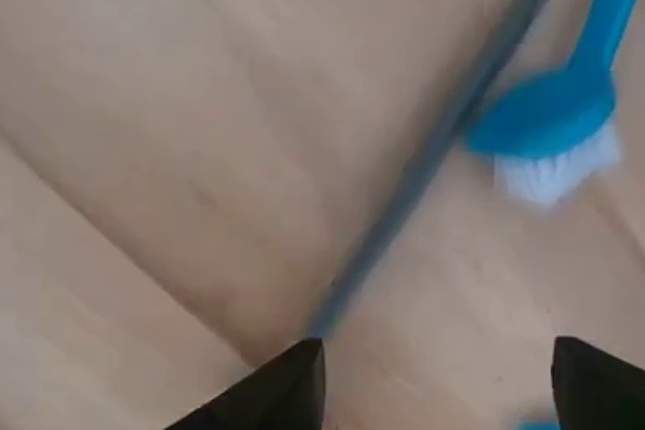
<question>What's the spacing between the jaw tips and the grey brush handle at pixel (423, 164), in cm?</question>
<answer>Approximately 9.3cm.</answer>
